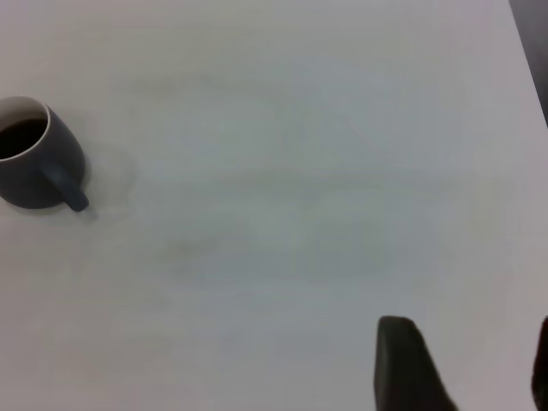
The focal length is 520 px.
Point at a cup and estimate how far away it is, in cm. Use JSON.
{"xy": [33, 171], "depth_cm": 48.2}
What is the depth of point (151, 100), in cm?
60.8
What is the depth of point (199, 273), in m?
0.504
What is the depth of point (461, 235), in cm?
52.2
